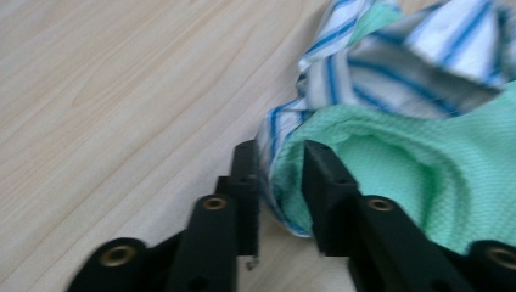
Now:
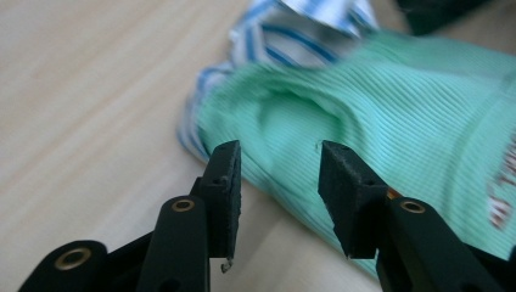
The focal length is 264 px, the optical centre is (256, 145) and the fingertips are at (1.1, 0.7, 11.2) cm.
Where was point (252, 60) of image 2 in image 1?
[335, 101]
